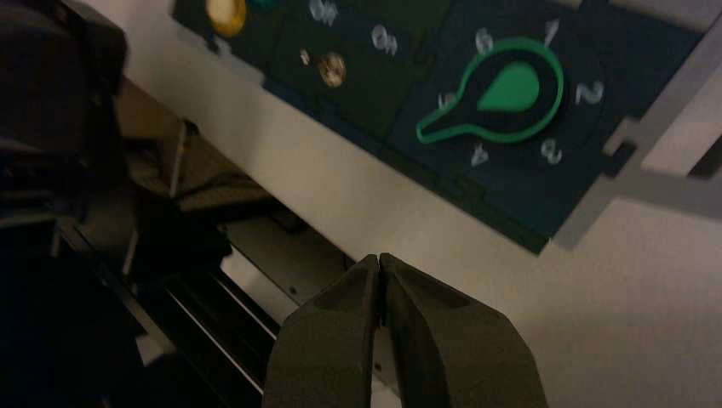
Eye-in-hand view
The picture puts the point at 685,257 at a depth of 205 mm.
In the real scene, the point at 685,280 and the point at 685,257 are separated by 14 mm, point to point.
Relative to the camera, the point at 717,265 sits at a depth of 200 mm.
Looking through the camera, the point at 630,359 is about 222 mm away.
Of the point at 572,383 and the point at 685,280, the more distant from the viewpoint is the point at 572,383.
